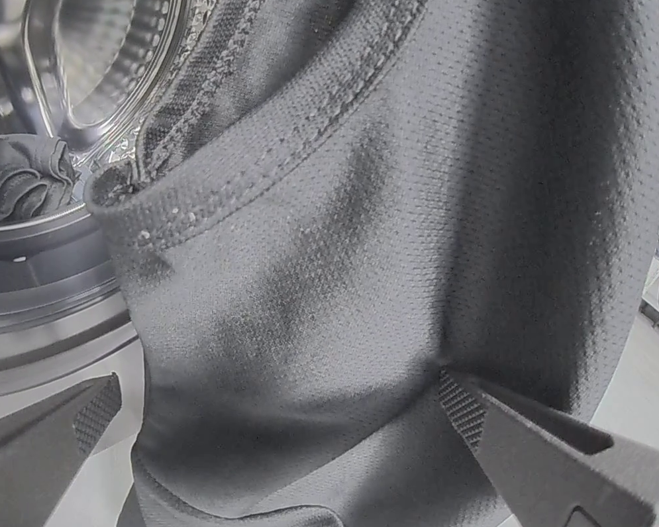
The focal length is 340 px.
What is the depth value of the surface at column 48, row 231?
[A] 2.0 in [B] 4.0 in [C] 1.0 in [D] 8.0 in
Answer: [D] 8.0 in
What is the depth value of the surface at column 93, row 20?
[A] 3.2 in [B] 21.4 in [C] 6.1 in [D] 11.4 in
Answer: [D] 11.4 in
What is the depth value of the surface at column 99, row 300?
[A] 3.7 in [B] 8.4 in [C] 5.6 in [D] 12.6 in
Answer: [B] 8.4 in
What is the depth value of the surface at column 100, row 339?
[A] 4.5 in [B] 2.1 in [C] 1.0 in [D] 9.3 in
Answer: [D] 9.3 in
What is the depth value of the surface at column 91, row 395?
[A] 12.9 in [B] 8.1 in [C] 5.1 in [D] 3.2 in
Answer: [D] 3.2 in
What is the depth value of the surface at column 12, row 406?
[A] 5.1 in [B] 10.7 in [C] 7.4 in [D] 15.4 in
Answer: [C] 7.4 in
